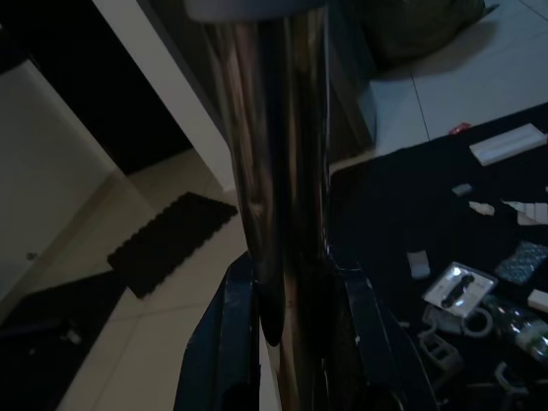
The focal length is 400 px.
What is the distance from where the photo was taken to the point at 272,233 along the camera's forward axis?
0.238 feet

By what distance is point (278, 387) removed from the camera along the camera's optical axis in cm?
9.9

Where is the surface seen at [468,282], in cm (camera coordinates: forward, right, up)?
(84.6, 41.2, -16.3)

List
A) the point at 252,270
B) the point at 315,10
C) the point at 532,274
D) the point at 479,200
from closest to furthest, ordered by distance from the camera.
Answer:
the point at 315,10 → the point at 252,270 → the point at 532,274 → the point at 479,200

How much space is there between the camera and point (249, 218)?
2.92 inches

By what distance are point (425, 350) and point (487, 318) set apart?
13.1 centimetres

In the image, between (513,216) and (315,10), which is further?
(513,216)

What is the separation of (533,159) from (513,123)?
0.204 metres

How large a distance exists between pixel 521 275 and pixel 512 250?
0.071 meters

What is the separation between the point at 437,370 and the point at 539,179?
0.564m

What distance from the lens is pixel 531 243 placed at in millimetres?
859

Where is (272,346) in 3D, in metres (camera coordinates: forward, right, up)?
(0.090, 0.000, -0.032)

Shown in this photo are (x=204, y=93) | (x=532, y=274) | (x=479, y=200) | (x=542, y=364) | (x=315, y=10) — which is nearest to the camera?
(x=315, y=10)

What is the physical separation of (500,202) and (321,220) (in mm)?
1067

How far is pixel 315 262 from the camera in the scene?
0.250ft

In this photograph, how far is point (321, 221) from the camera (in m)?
0.073

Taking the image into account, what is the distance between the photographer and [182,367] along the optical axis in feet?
0.216

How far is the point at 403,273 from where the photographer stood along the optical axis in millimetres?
957

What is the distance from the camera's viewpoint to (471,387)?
2.284ft

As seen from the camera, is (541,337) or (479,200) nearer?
(541,337)

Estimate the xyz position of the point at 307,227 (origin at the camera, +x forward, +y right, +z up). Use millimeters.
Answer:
(72, 6, -4)

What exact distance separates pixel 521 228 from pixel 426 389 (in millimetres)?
997

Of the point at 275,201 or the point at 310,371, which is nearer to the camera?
the point at 275,201
